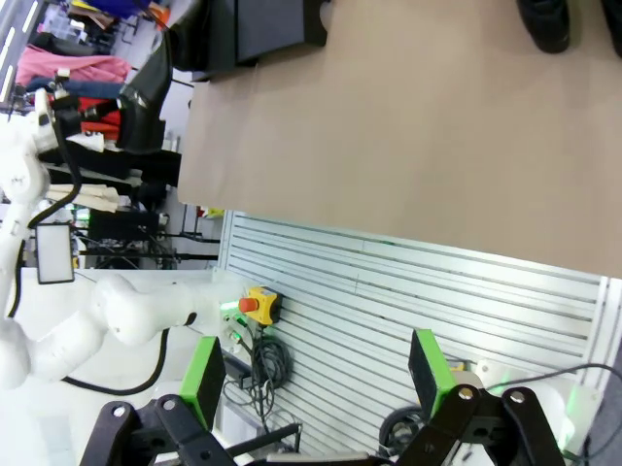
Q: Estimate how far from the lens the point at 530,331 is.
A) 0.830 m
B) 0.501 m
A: B
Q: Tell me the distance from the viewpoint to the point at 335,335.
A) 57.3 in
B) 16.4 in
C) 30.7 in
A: C
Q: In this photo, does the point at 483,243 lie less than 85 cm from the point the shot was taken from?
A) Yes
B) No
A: A
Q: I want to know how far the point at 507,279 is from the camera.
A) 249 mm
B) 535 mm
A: B
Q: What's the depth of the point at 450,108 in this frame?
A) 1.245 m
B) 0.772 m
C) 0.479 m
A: C
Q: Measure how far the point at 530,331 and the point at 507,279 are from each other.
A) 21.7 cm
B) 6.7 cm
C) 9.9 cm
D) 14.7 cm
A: C
